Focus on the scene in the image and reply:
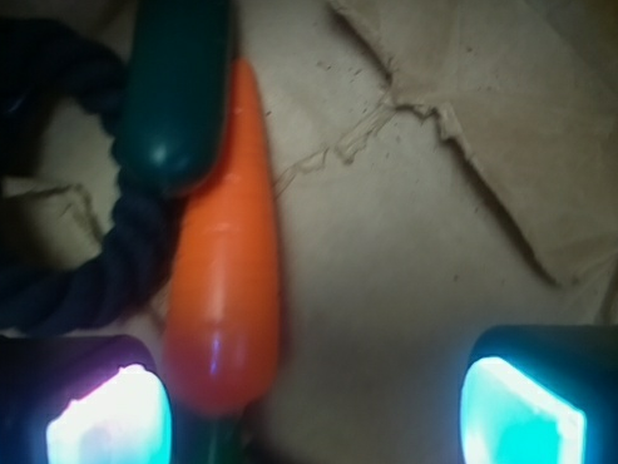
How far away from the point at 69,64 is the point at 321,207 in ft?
0.281

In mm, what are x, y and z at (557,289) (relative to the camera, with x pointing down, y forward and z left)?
(18, 132, -80)

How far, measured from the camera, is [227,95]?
0.114m

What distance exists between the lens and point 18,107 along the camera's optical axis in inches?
4.51

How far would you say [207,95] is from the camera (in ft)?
0.345

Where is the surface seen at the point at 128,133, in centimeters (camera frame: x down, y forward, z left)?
(-2.4, 10.0, 4.5)

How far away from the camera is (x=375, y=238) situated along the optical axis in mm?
136

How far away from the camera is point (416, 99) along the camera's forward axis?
13.0cm

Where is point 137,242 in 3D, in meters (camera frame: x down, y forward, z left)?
(0.003, 0.117, 0.049)

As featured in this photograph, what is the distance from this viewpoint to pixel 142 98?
0.100 metres

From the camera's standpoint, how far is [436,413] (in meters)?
0.131

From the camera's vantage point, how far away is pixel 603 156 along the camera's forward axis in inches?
5.11

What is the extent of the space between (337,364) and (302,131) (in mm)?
76

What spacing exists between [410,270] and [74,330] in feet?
0.336

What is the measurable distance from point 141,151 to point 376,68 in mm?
82

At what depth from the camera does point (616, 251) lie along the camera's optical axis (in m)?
0.129

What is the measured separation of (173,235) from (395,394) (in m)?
0.085

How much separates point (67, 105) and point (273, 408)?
0.393 feet
